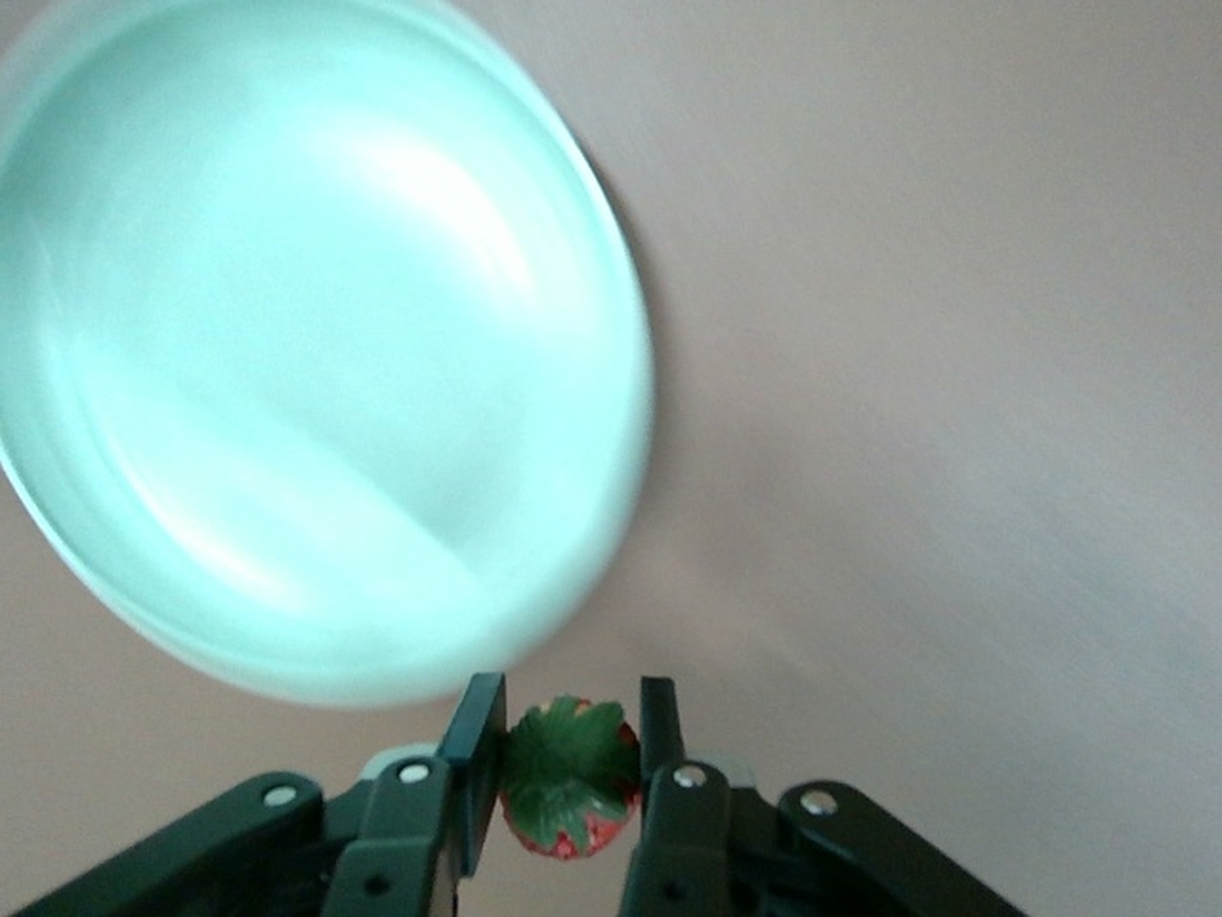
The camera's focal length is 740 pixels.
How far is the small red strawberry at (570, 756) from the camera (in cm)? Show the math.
True size ≈ 3.0 cm
Endpoints: (570, 696), (570, 858)
Size in pixels = 858 - 696 = 162 px
Depth = focal length * true size / size in pixels = 740 * 3.0 / 162 = 13.7 cm
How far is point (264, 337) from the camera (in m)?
0.223
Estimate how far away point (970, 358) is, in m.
0.203
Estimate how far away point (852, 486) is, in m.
0.216
